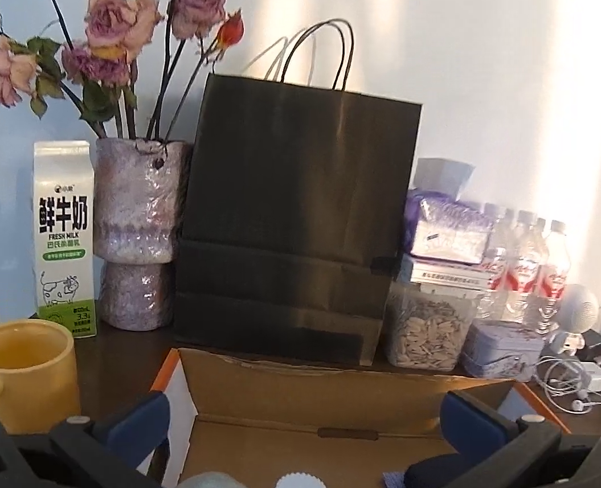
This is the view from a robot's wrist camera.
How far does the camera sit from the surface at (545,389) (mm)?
Depth: 488 mm.

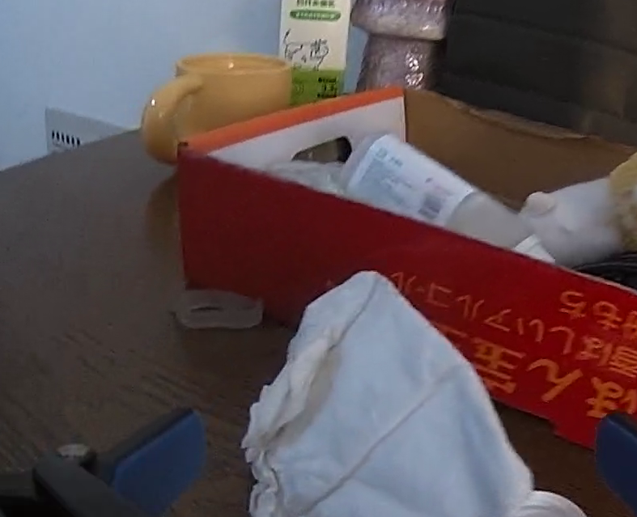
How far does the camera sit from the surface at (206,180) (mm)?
Depth: 263 mm.

